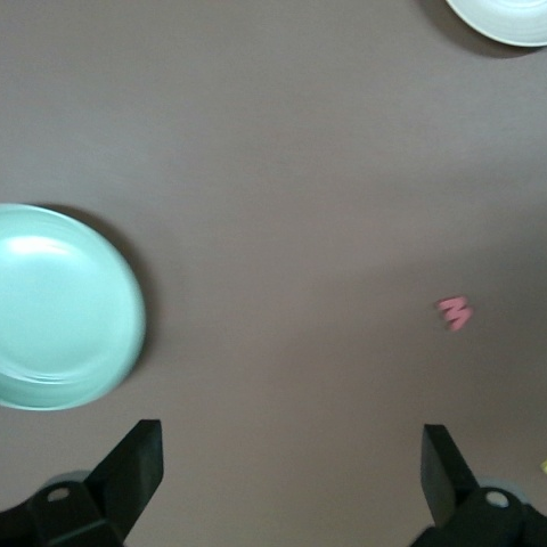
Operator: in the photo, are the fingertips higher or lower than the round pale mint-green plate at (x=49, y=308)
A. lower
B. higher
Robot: A. lower
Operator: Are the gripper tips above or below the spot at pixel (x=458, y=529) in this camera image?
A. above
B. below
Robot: A. above
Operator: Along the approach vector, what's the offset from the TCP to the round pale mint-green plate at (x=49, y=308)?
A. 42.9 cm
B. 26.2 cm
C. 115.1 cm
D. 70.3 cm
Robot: B. 26.2 cm
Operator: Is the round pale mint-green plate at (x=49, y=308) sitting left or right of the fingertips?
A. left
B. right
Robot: A. left
